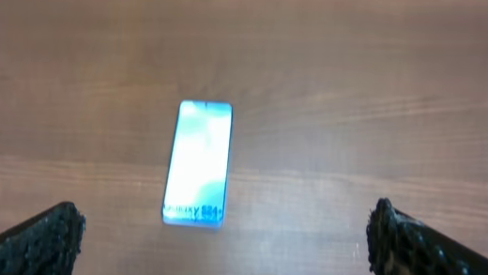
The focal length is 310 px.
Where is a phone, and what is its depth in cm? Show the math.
Position in the image: (196, 182)
Edge pixels: (192, 225), (203, 100)
Size in pixels = √((203 - 192)² + (225 - 100)²) = 125 px
True size ≈ 16.2 cm
Depth = focal length · true size / size in pixels = 310 · 16.2 / 125 = 40.2 cm
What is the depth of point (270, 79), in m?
0.451
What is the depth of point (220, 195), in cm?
36.9
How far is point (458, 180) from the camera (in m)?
0.387
